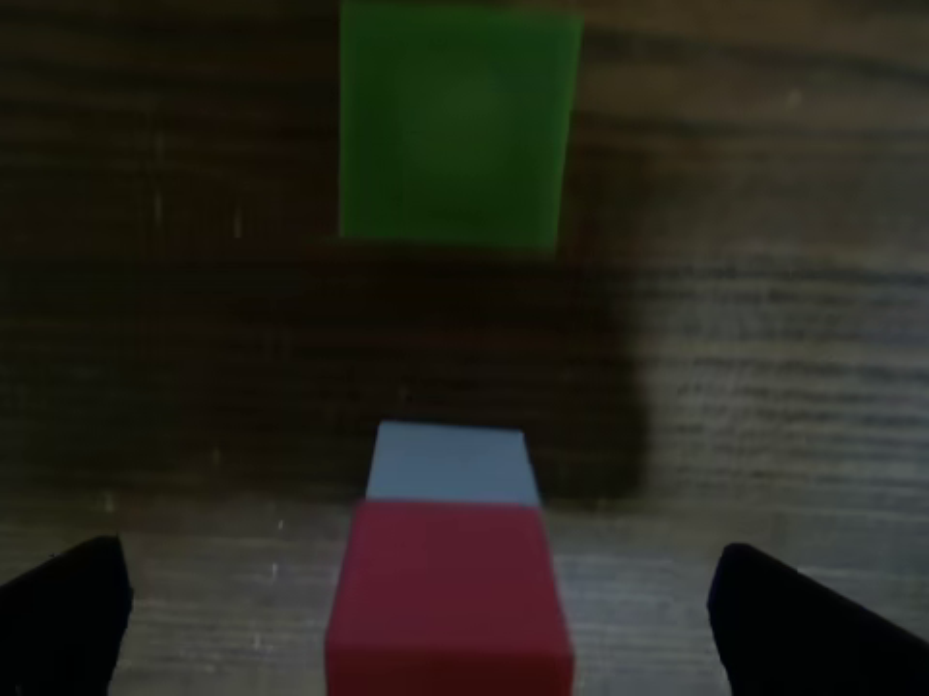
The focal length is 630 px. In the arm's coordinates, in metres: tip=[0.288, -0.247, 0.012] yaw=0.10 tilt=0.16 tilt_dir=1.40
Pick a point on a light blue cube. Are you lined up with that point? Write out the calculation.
Light blue cube: pixel (455, 464)
Spot straight below the gripper: (416, 501)
Gap right in the image: about 0.007 m
Gap up in the image: about 0.015 m
Image right, in the arm's axes = (cos(yaw), sin(yaw)) = (cos(0.10), sin(0.10)) = (0.995, 0.100)
Image up, in the arm's axes = (-sin(yaw), cos(yaw)) = (-0.100, 0.995)
Move = gap right * image right + gap up * image up = 0.007 * (0.995, 0.100) + 0.015 * (-0.100, 0.995) = (0.005, 0.016) m
Target = tip + move = (0.288, -0.247) + (0.005, 0.016) = (0.293, -0.231) m
Length of the move = sqrt(0.005^2 + 0.016^2) = 0.017 m
Lined up (within 0.02 m)? 0.017 < 0.02, so yes
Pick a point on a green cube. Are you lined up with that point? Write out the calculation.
Green cube: pixel (457, 122)
Spot straight below the gripper: (416, 501)
Gap right in the image: about 0.006 m
Gap up in the image: about 0.066 m
Image right, in the arm's axes = (cos(yaw), sin(yaw)) = (cos(0.10), sin(0.10)) = (0.995, 0.100)
Image up, in the arm's axes = (-sin(yaw), cos(yaw)) = (-0.100, 0.995)
Move = gap right * image right + gap up * image up = 0.006 * (0.995, 0.100) + 0.066 * (-0.100, 0.995) = (-0.001, 0.066) m
Target = tip + move = (0.288, -0.247) + (-0.001, 0.066) = (0.287, -0.181) m
Length of the move = sqrt((-0.001)^2 + 0.066^2) = 0.066 m
Lined up (within 0.02 m)? 0.066 >= 0.02, so no
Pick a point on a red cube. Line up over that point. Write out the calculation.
Red cube: pixel (449, 600)
Spot straight below the gripper: (416, 501)
Gap right in the image: about 0.005 m
Gap up in the image: about 0.016 m (as if seen from straight overhead; perspective puts the point's pixel below the landing spot)
Image right, in the arm's axes = (cos(yaw), sin(yaw)) = (cos(0.10), sin(0.10)) = (0.995, 0.100)
Image up, in the arm's axes = (-sin(yaw), cos(yaw)) = (-0.100, 0.995)
Move = gap right * image right + gap up * image up = 0.005 * (0.995, 0.100) + 0.016 * (-0.100, 0.995) = (0.003, 0.016) m
Target = tip + move = (0.288, -0.247) + (0.003, 0.016) = (0.291, -0.231) m
Length of the move = sqrt(0.003^2 + 0.016^2) = 0.016 m
Lined up before the move (within 0.02 m)? 0.016 < 0.02, so yes
